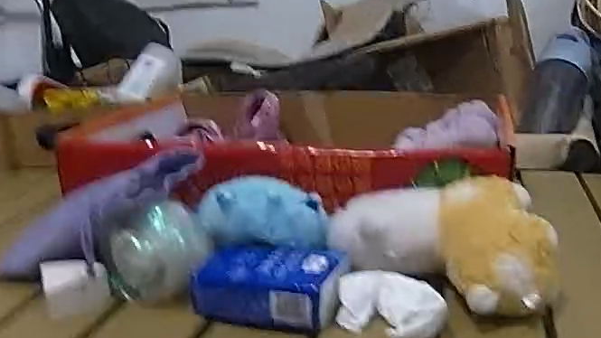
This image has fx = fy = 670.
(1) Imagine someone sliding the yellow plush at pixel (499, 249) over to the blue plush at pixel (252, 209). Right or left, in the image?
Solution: Left.
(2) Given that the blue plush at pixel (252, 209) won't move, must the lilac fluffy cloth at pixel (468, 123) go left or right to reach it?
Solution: Left.
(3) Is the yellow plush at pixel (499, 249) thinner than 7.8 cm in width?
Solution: Yes.
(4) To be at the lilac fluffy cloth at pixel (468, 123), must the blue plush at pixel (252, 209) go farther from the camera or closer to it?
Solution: Farther.
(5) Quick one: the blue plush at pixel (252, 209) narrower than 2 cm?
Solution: No.
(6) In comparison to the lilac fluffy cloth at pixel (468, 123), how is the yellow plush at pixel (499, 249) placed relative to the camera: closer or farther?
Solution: Closer.
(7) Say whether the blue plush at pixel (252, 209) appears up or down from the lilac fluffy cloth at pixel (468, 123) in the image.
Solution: Down.
